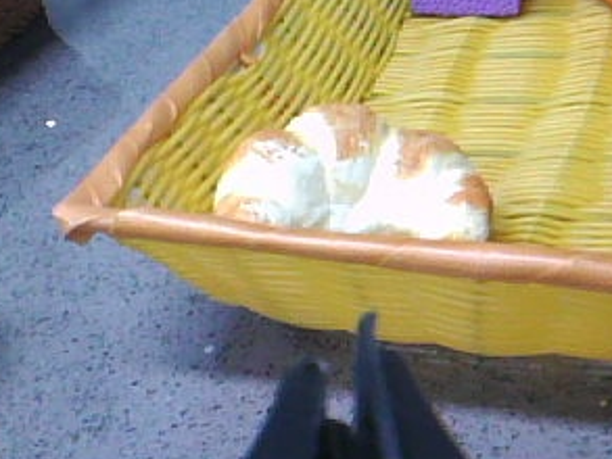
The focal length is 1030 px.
How far apart are the spot at pixel (435, 11) and the spot at pixel (115, 109) in real space, point to point, in centimetres?
17.8 cm

What's farther from the viewpoint: the spot at pixel (84, 80) or the spot at pixel (565, 130)?
The spot at pixel (84, 80)

Relative to the camera, is the spot at pixel (435, 11) nearer than the spot at pixel (560, 228)? True or false?
False

Let me know the depth of the spot at pixel (276, 101). Use centimetres.
44.7 cm

i need the depth for the spot at pixel (107, 51)
Use centimetres.
60.1 cm

Estimate depth: the spot at pixel (115, 109). Use centimetres.
54.0 cm

